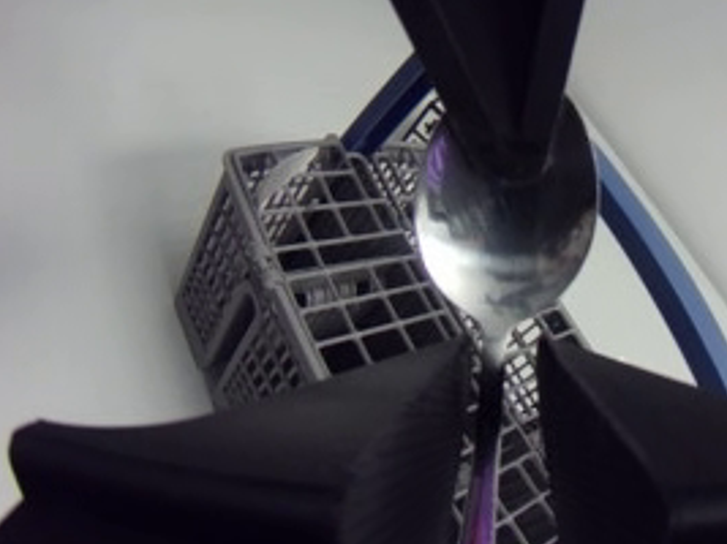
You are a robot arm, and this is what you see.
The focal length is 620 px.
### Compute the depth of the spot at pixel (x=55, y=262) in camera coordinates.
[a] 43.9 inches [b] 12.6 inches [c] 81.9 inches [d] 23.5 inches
[b]

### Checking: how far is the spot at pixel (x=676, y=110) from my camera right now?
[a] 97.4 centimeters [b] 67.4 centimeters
[b]

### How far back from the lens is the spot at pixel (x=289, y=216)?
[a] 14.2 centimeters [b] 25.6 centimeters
[b]

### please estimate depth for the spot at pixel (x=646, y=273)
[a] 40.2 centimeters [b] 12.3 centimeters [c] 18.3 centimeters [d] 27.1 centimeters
[c]

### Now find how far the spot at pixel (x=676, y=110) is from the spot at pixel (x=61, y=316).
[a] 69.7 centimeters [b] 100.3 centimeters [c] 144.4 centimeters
[a]

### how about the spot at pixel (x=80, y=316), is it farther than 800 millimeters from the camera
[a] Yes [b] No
[b]

